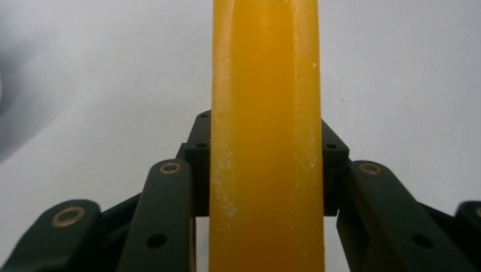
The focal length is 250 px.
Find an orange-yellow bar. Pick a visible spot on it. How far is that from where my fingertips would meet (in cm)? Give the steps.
Where the fingertips would meet: pixel (251, 125), depth ≈ 10.8 cm
Orange-yellow bar: pixel (266, 170), depth ≈ 7.2 cm
Ahead = object depth - fingertip depth = 7.2 - 10.8 = -3.6 cm
Right of the fingertips ≈ 0.3 cm
Down from the fingertips ≈ 1.5 cm
Straight-line distance = √(ahead² + right² + down²) = √((-3.6)² + 0.3² + 1.5²) = 3.9 cm
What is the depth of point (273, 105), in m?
0.073
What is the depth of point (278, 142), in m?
0.072
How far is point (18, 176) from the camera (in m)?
0.164
